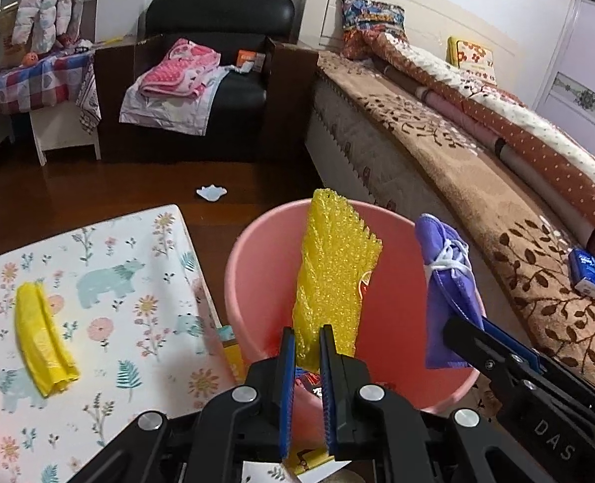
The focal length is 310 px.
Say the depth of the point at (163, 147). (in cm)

117.7cm from the camera.

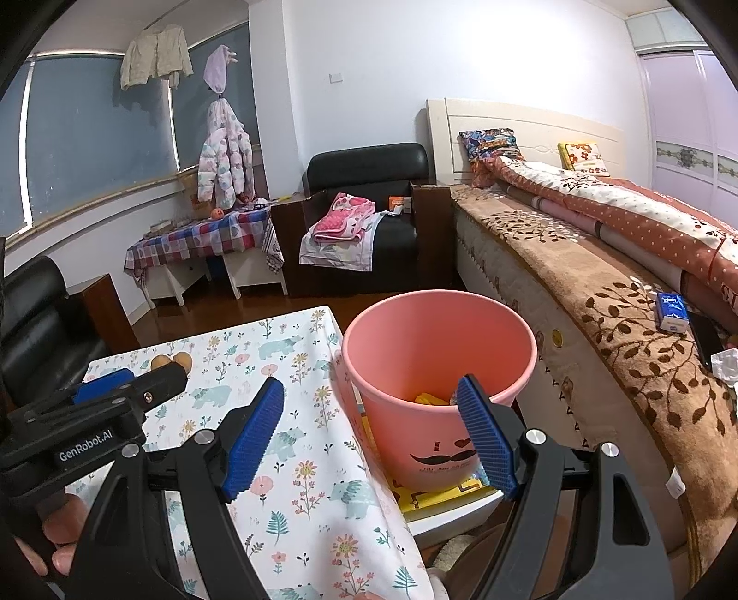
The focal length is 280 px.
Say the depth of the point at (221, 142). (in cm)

142.0cm from the camera.

